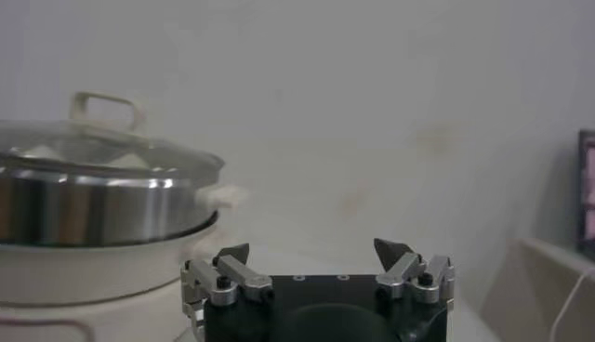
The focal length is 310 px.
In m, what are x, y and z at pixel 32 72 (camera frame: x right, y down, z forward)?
(-0.643, -0.251, 0.728)

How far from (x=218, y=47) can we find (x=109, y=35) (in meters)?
0.26

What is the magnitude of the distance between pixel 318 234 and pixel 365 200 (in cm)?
13.8

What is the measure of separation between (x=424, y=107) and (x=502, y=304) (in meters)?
0.47

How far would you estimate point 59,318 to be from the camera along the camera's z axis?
0.27 metres

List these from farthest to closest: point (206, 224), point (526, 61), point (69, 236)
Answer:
point (526, 61), point (206, 224), point (69, 236)

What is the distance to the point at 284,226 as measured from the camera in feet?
2.40

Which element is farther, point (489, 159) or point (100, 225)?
point (489, 159)

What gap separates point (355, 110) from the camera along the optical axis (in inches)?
27.68

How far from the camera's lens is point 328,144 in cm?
71.4

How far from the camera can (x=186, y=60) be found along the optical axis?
2.342 feet

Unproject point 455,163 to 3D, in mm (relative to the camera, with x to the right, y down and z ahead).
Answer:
(354, -31, 696)

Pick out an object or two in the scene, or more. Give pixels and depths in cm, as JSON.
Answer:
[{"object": "steamer", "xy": [93, 209], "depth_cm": 26.1}]

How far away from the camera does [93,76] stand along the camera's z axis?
2.374ft

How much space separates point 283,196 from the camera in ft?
2.39

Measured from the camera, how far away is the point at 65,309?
0.900 ft

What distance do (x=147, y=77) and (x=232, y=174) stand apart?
30.4 cm

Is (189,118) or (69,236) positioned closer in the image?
(69,236)
